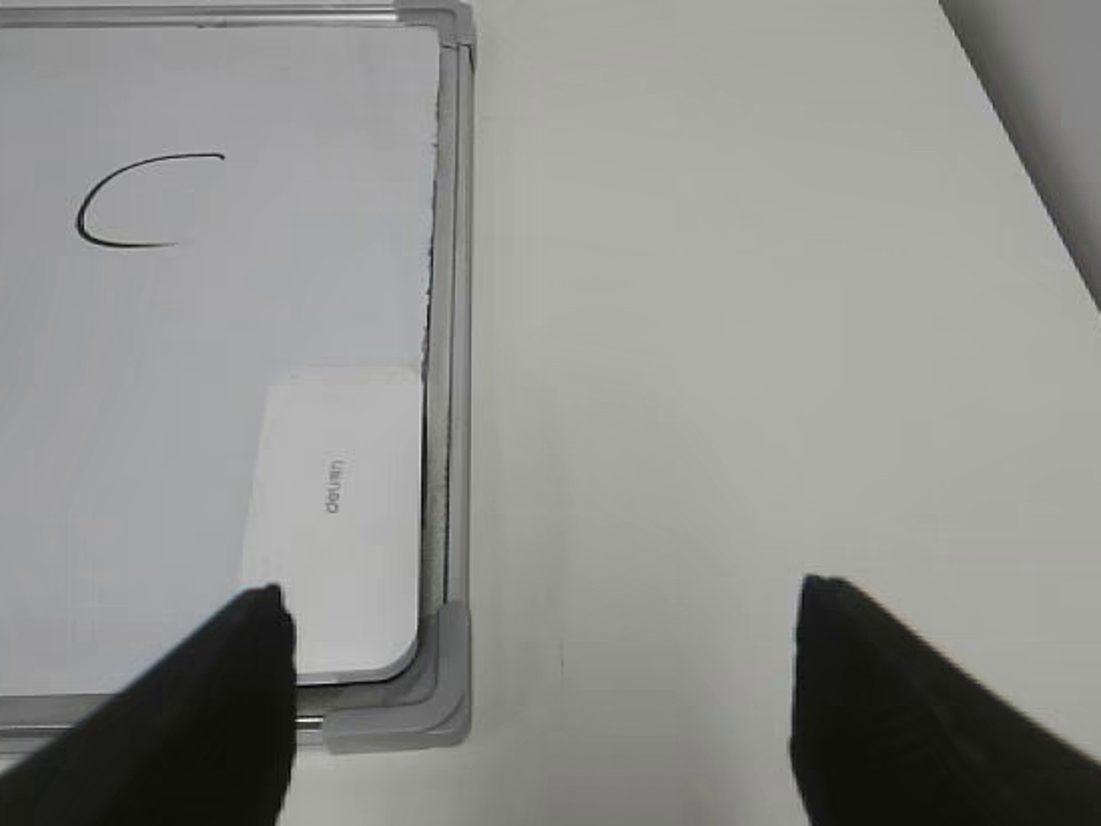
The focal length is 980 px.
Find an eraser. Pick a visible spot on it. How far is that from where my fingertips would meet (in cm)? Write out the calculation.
Where the fingertips would meet: at (542, 650), depth ≈ 12.1 cm
Eraser: at (339, 516), depth ≈ 35.9 cm
Forward = object depth − fingertip depth = 35.9 − 12.1 = 23.8 cm
Right of the fingertips ≈ -7.6 cm
Down from the fingertips ≈ 0.1 cm
Total distance = √(forward² + right² + down²) = √(23.8² + (-7.6)² + 0.1²) = 25.0 cm
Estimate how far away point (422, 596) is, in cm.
35.2
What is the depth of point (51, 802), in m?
0.074
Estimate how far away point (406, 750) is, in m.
0.329
